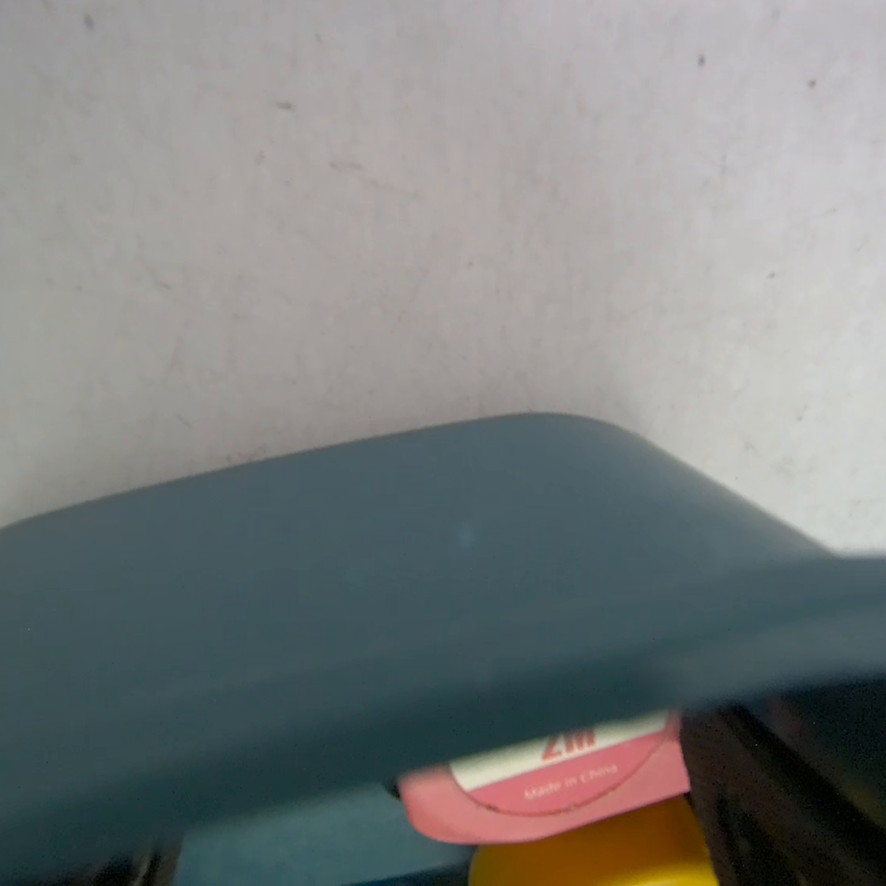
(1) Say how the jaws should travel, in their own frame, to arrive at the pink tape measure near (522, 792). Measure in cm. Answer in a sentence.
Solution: The move is 1.8 centimeters to the right, 0.9 centimeters down and 0.8 centimeters back.
